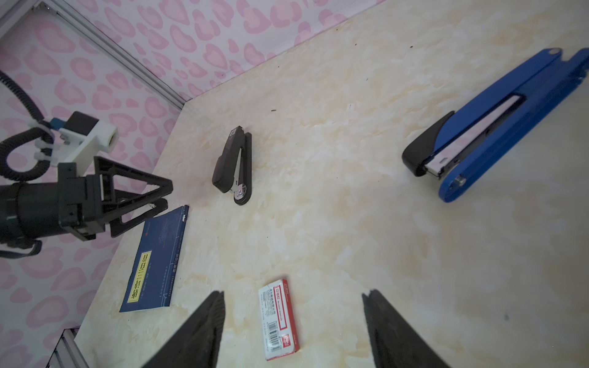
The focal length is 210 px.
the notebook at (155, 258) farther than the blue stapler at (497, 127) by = 0.238 m
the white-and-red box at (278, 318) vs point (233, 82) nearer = the white-and-red box at (278, 318)
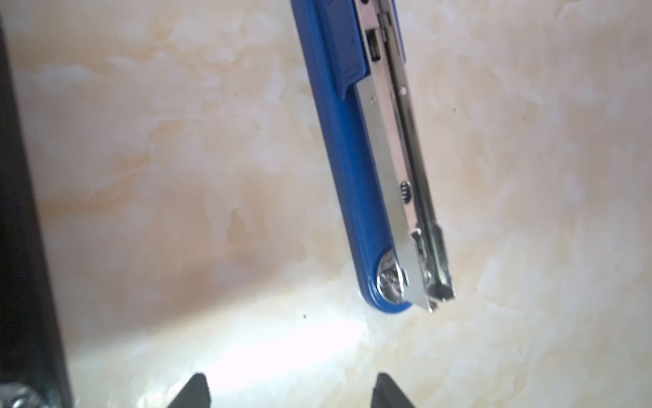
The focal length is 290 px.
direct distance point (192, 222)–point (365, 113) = 0.083 m
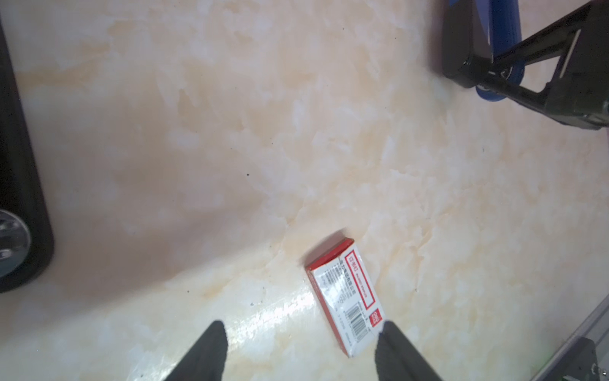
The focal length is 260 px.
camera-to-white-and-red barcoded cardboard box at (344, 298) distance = 0.180 m
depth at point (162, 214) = 0.143 m
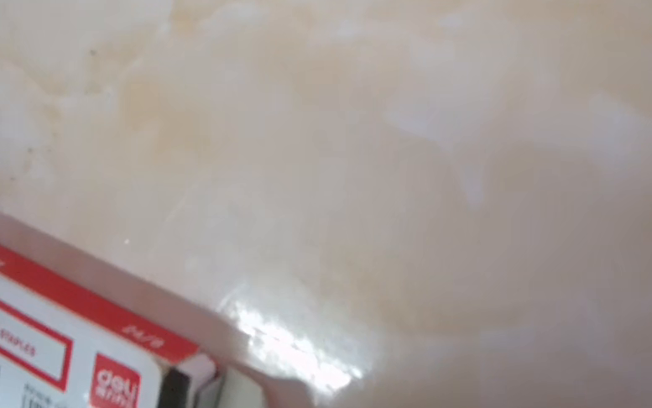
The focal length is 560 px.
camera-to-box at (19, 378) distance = 0.100 m
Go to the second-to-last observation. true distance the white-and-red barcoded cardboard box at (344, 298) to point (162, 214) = 0.128 m
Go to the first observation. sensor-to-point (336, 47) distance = 0.393 m
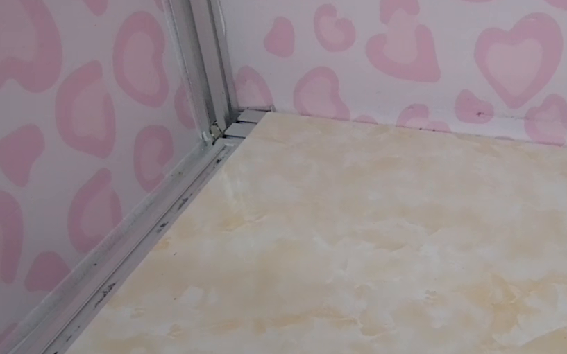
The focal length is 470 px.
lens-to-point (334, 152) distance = 0.410 m
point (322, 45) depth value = 0.471 m
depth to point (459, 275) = 0.274 m
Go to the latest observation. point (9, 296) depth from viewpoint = 0.349 m
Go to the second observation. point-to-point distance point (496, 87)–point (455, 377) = 0.161 m
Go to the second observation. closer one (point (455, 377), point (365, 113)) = point (365, 113)
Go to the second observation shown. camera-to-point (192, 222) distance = 0.117 m
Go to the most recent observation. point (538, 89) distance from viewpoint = 0.403 m
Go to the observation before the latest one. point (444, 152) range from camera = 0.083 m
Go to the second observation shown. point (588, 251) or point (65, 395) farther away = point (588, 251)
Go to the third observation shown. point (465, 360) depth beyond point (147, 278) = 0.112 m
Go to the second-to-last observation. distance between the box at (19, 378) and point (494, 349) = 0.083 m
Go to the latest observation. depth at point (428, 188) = 0.354 m
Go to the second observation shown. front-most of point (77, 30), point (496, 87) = point (77, 30)
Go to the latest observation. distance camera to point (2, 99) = 0.347 m
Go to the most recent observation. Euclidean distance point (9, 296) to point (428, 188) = 0.300 m
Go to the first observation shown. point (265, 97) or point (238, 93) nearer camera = point (265, 97)
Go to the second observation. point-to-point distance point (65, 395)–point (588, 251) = 0.314 m
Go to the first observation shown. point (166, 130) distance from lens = 0.784 m
